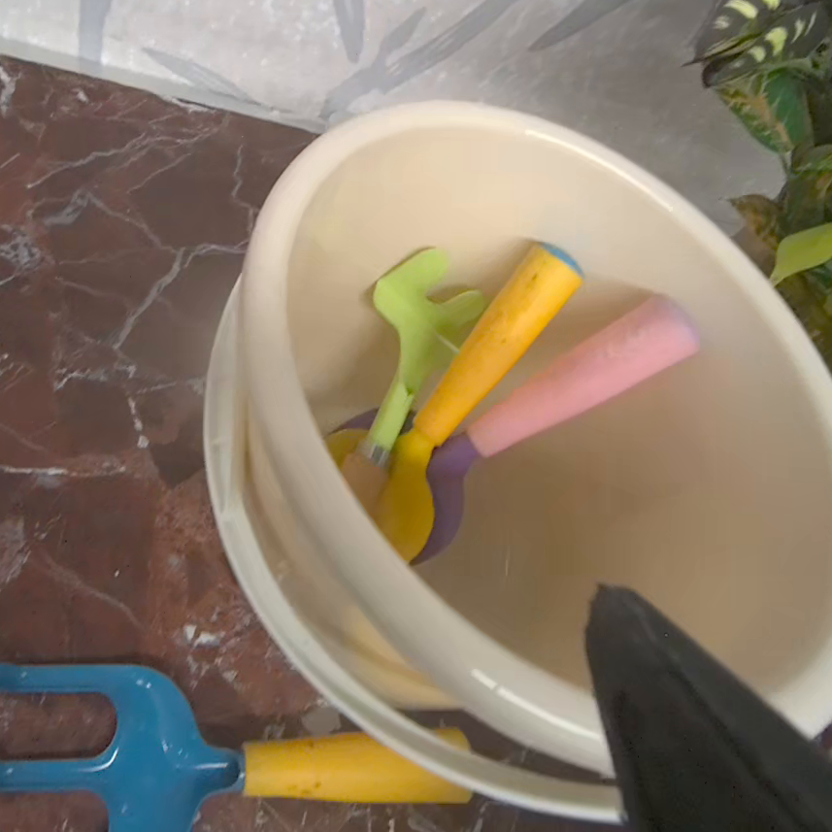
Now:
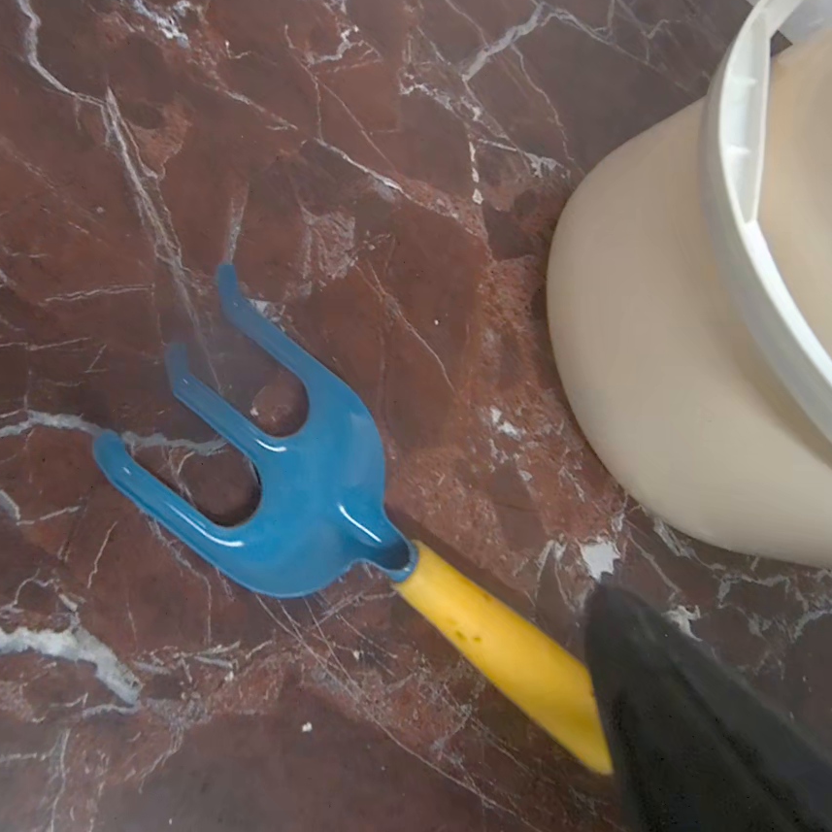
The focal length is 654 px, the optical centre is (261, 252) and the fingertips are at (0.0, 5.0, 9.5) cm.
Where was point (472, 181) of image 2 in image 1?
[135, 430]
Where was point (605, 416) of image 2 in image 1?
[262, 597]
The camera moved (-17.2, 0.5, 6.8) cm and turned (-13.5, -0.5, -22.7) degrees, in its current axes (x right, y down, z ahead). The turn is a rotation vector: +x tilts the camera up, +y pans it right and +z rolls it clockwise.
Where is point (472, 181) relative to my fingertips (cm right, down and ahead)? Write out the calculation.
Match in image 1: (135, 430)
Lens distortion: small
Without the rotation = (135, 430) rotated by (13.5, 0.5, 22.7) degrees = (116, 217)
Shift in x = 116 − 472 = -356 px
Pixels from centre = 116 − 261 = -145 px
Depth = (focal length × move right − pixels from centre × move ahead) / shift = (654 × (-17.2) − (-145) × 6.8) / (-356) = (-11248.8 − (-986)) / (-356) = -10262.8 / (-356) = 28.8 cm
Right of the camera = (x − centre x) × depth / focal length = (472 − 261) × 28.8 / 654 = 9.3 cm
Down from the camera = (y − centre y) × depth / focal length = (181 − 252) × 28.8 / 654 = -3.1 cm
From the fingertips = (right, down, depth) − fingertips = (9.3, -3.1, 28.8) − (0.0, 5.0, 9.5) = (9.3, -8.1, 19.3) cm
Would closing now pinch that exact spot? no
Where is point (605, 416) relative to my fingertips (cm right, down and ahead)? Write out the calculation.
Match in image 1: (262, 597)
Lens distortion: small
Without the rotation = (262, 597) rotated by (13.5, 0.5, 22.7) degrees = (174, 400)
Shift in x = 174 − 605 = -431 px
Pixels from centre = 174 − 261 = -87 px
Depth = (focal length × move right − pixels from centre × move ahead) / shift = (654 × (-17.2) − (-87) × 6.8) / (-431) = (-11248.8 − (-591.6)) / (-431) = -10657.2 / (-431) = 24.7 cm
Right of the camera ≈ 13.1 cm
Down from the camera ≈ 5.8 cm
From the fingertips = (right, down, depth) − fingertips = (13.1, 5.8, 24.7) − (0.0, 5.0, 9.5) = (13.1, 0.8, 15.2) cm
Would closing now pinch that exact spot? no
